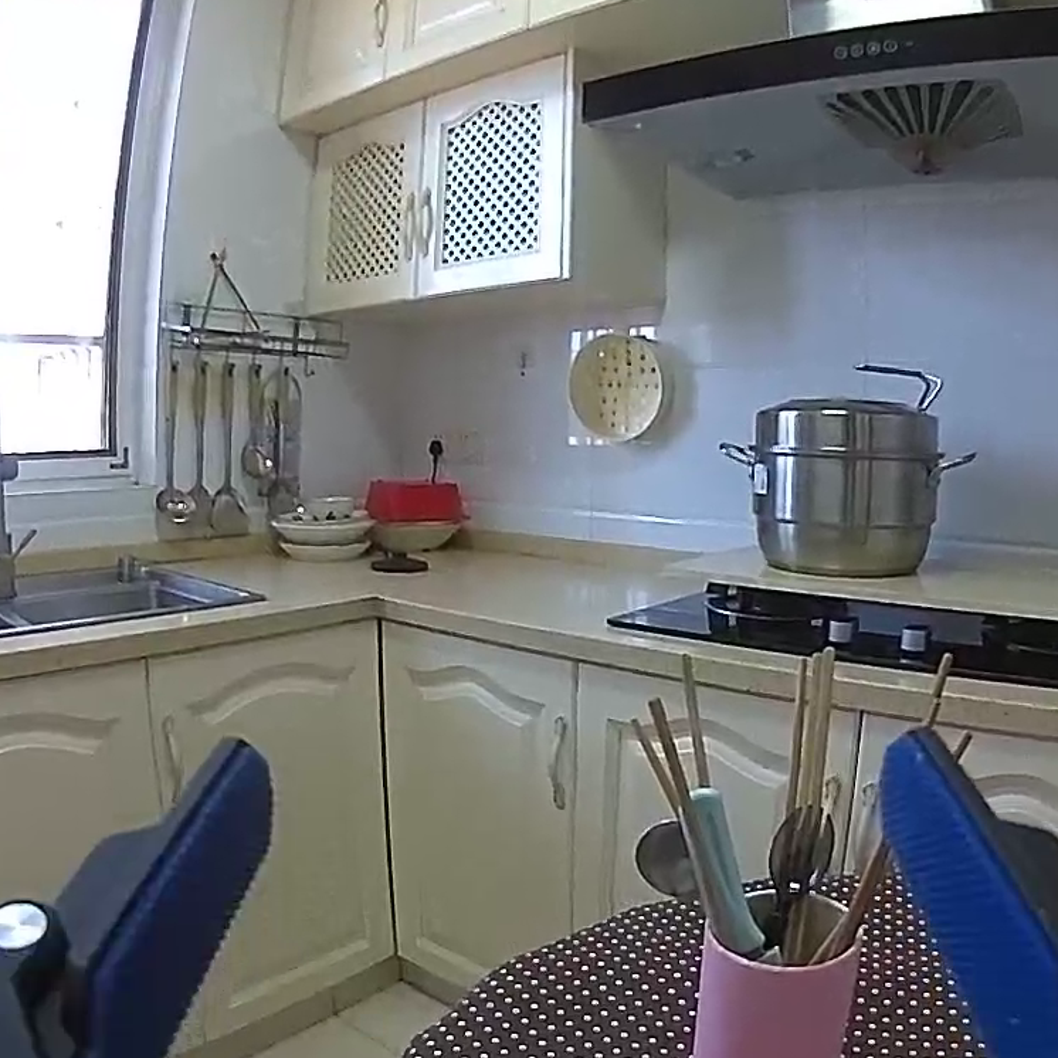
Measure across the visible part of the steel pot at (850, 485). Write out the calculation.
Physical size ~ 27.5 cm
Edge pixels: (756, 525), (940, 449)
Size in pixels = sqrt((940 - 756)**2 + (525 - 449)**2) = 199 px
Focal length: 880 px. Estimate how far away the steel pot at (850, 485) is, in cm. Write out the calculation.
Distance from the camera = focal length * physical size / size in pixels = 880 * 27.5 / 199 = 121.6 cm
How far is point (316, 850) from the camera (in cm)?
127.4
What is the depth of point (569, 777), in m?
1.15
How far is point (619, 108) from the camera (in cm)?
112.9
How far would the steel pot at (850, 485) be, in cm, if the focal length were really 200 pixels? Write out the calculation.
Distance from the camera = focal length * physical size / size in pixels = 200 * 27.5 / 199 = 27.6 cm
